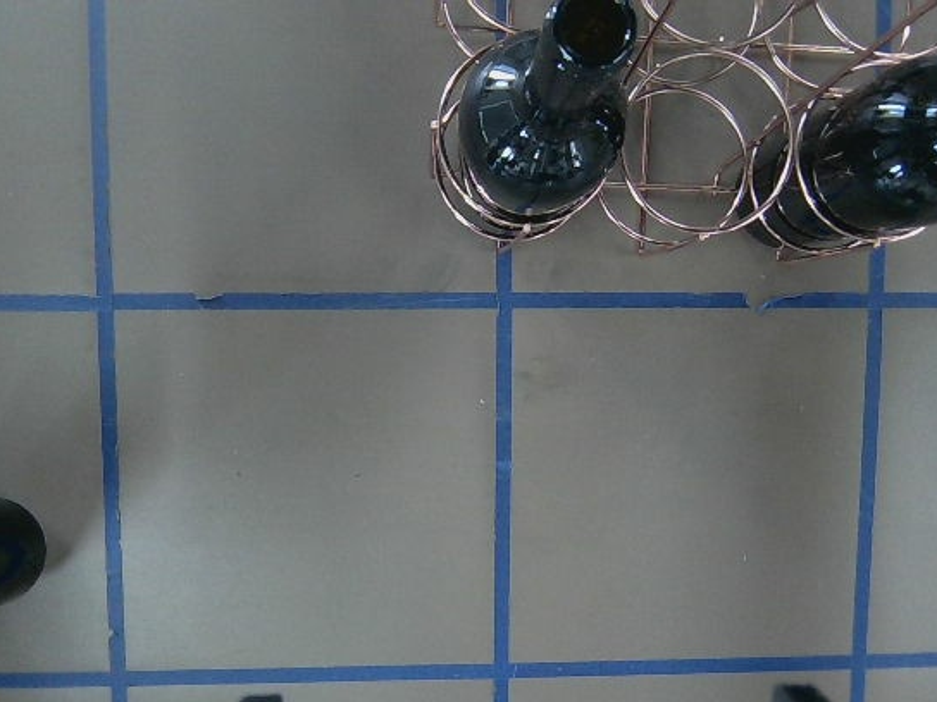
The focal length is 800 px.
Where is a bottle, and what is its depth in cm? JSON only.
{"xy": [541, 102], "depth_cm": 28.9}
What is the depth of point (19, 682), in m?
0.502
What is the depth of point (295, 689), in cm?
51.1
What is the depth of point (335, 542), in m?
0.504
